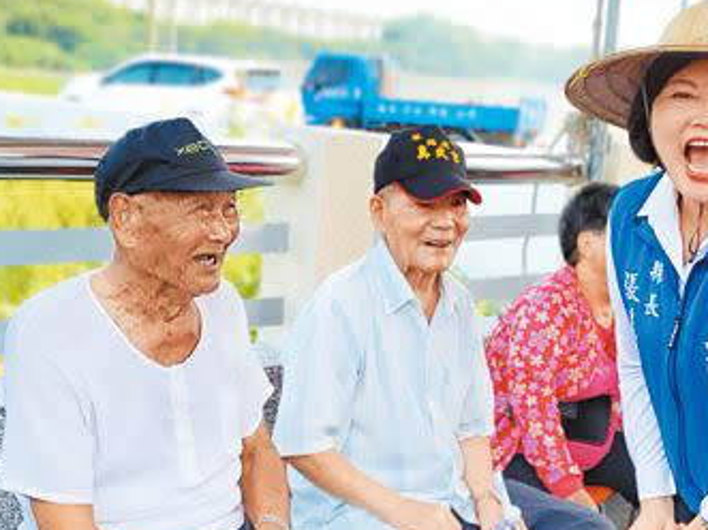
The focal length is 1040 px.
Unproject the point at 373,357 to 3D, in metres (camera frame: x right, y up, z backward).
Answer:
(0.05, -0.22, -2.46)

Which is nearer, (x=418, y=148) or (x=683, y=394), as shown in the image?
(x=683, y=394)

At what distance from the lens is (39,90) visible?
32295 millimetres

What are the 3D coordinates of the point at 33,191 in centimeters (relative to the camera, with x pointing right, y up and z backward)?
(-147, 33, -482)

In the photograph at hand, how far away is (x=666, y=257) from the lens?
1.97 meters

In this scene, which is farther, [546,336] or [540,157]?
[540,157]

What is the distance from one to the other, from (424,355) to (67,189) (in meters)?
3.27

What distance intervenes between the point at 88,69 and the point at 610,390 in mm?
46178

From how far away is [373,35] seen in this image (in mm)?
67222

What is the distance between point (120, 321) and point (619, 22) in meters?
2.94

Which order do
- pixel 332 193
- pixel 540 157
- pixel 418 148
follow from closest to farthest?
pixel 418 148 → pixel 332 193 → pixel 540 157

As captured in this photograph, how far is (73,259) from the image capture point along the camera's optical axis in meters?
2.79

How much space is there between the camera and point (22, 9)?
1944 inches

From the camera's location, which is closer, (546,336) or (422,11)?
(546,336)

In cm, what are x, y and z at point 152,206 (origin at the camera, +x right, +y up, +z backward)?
(-38, 11, -199)

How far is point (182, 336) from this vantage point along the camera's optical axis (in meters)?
2.10

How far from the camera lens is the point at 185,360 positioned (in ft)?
6.83

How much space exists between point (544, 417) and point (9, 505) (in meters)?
1.44

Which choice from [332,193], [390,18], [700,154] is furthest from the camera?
[390,18]

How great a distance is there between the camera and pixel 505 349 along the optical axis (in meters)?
2.92

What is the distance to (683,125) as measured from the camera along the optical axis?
74.2 inches

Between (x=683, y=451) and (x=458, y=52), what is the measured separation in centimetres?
7597

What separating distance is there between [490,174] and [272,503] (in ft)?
6.27
